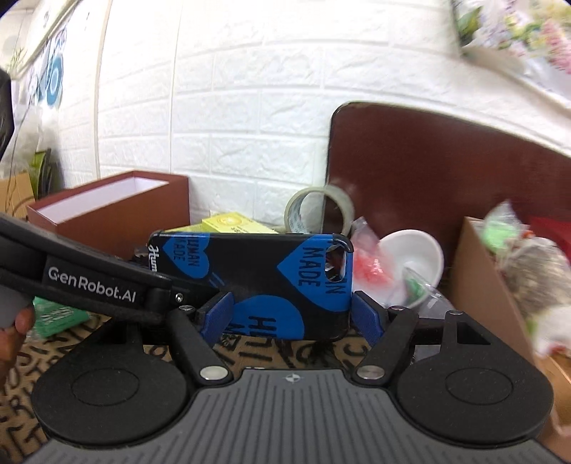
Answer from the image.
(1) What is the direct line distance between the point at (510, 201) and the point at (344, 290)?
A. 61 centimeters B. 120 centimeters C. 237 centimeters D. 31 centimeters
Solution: D. 31 centimeters
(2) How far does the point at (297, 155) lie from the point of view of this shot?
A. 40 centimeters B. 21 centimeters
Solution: A. 40 centimeters
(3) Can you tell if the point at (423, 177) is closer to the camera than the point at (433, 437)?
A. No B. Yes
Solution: A. No
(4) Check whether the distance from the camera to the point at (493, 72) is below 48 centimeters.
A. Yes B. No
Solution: A. Yes
